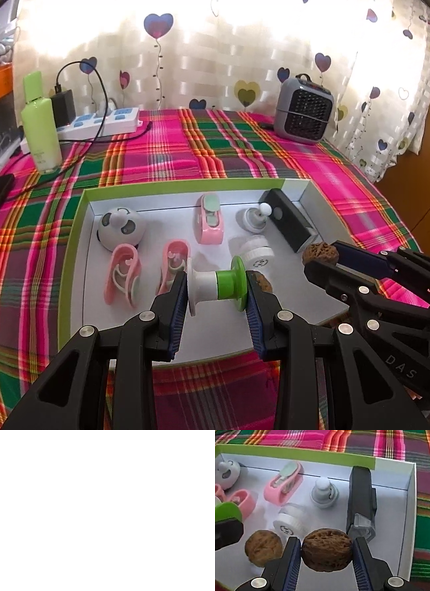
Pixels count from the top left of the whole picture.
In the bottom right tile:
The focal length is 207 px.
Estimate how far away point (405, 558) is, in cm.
12.9
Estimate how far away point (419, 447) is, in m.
0.243
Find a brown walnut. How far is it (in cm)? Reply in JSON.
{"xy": [326, 550], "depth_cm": 11.1}
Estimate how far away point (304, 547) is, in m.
0.116
